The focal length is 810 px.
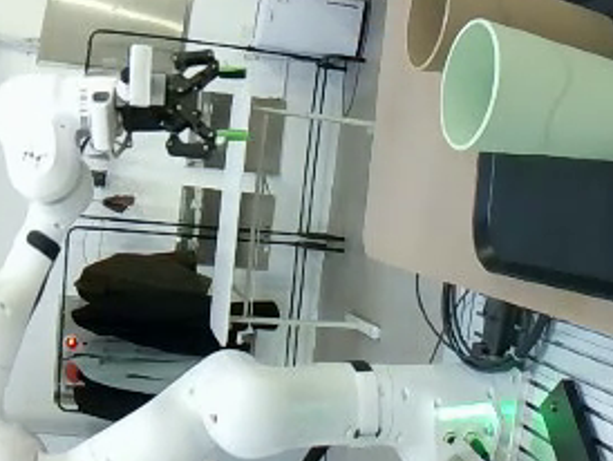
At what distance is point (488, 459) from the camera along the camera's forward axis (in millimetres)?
975

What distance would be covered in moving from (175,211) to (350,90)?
1213 millimetres

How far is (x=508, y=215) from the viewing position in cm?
77.1

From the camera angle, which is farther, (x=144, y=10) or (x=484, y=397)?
(x=144, y=10)

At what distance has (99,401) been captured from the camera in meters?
4.116

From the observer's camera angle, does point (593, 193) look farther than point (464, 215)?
No

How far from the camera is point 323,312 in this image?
456.1 centimetres

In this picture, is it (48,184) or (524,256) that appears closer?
(524,256)

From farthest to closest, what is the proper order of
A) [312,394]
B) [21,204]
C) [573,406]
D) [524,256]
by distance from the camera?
[21,204]
[312,394]
[573,406]
[524,256]

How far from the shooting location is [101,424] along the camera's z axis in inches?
168.85

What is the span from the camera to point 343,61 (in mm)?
4541

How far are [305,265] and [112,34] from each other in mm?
1707

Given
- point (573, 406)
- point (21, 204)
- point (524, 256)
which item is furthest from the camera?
point (21, 204)

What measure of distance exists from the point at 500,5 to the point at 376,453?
10.941 feet

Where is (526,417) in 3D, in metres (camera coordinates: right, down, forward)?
(0.276, 0.237, 0.968)

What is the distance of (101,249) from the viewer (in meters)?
4.347

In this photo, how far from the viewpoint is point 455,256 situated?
88.6 cm

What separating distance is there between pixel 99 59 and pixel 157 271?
123.5cm

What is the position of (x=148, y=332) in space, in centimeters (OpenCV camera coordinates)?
(-85.0, 53.7, 422.1)

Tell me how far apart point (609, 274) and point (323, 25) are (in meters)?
3.970

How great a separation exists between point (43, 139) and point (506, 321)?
0.641 m

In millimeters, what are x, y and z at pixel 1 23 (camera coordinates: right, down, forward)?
(-1735, -1160, 4207)

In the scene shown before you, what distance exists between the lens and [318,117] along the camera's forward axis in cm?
452.0
